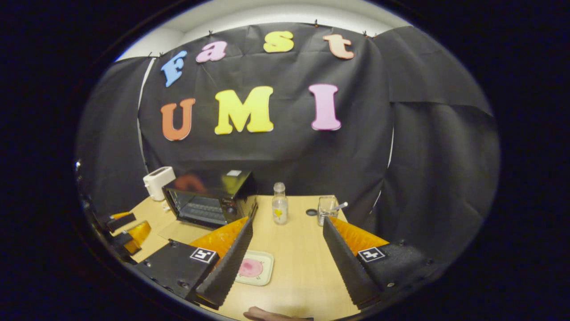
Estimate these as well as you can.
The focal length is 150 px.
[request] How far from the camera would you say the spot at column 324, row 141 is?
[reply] The spot at column 324, row 141 sits about 0.783 m away.
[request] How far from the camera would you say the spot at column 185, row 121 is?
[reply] The spot at column 185, row 121 sits about 0.715 m away.
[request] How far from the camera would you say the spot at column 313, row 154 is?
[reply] The spot at column 313, row 154 sits about 0.808 m away.
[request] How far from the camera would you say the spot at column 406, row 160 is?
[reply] The spot at column 406, row 160 sits about 0.617 m away.
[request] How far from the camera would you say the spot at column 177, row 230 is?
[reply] The spot at column 177, row 230 sits about 0.432 m away.
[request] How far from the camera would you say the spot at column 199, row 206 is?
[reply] The spot at column 199, row 206 sits about 0.547 m away.
